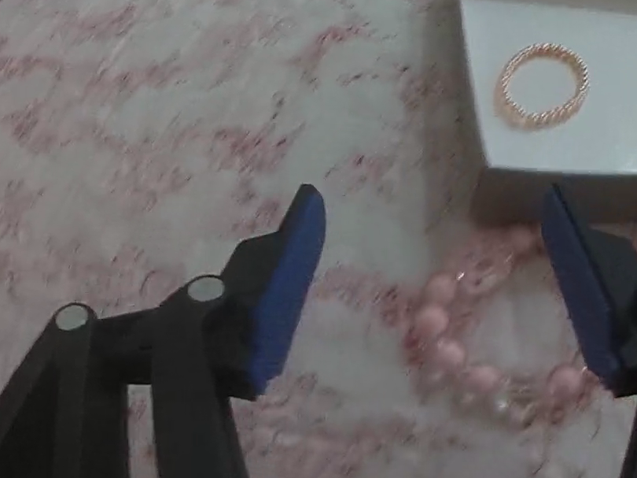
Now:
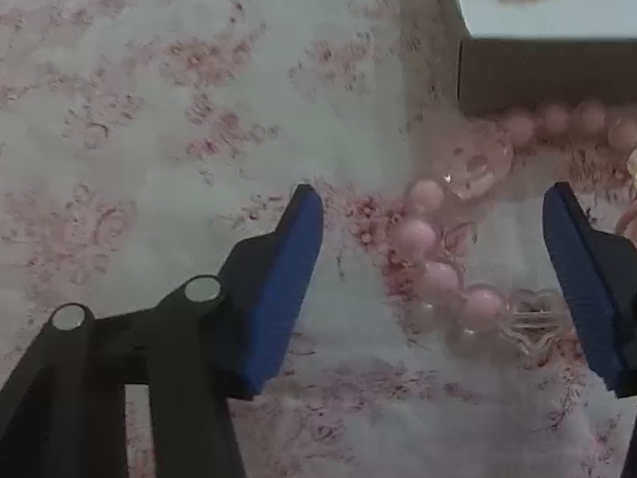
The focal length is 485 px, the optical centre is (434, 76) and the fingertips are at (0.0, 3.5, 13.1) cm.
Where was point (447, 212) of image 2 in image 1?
[458, 303]
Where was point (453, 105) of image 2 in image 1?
[467, 216]
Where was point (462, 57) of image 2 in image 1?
[479, 182]
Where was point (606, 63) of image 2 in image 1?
[596, 193]
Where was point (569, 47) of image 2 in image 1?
[567, 181]
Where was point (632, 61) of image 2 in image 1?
[617, 193]
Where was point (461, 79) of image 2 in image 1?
[476, 198]
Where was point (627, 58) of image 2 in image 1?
[613, 191]
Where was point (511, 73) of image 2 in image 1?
[517, 194]
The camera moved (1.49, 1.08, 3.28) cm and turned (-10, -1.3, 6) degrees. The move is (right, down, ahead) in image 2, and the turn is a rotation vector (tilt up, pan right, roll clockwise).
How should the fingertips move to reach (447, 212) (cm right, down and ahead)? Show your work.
Same point in image 1: (458, 303)
Lens distortion: too large to triangulate
Estimated depth ≈ 13.8 cm
Right of the camera = (x - centre x) * depth / focal length = (447 - 434) * 13.8 / 485 = 0.4 cm
Down from the camera = (y - centre y) * depth / focal length = (212 - 76) * 13.8 / 485 = 3.9 cm
Offset = (right, down, depth) - fingertips = (0.4, 3.9, 13.8) - (0.0, 3.5, 13.1) = (0.4, 0.4, 0.7) cm
Is that point where the fingertips would close? maybe
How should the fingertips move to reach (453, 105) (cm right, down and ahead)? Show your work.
Same point in image 1: (467, 216)
Lens distortion: too large to triangulate
Estimated depth ≈ 16.4 cm
Right of the camera = (x - centre x) * depth / focal length = (453 - 434) * 16.4 / 485 = 0.6 cm
Down from the camera = (y - centre y) * depth / focal length = (105 - 76) * 16.4 / 485 = 1.0 cm
Offset = (right, down, depth) - fingertips = (0.6, 1.0, 16.4) - (0.0, 3.5, 13.1) = (0.6, -2.5, 3.3) cm
Is that point where the fingertips would close? no
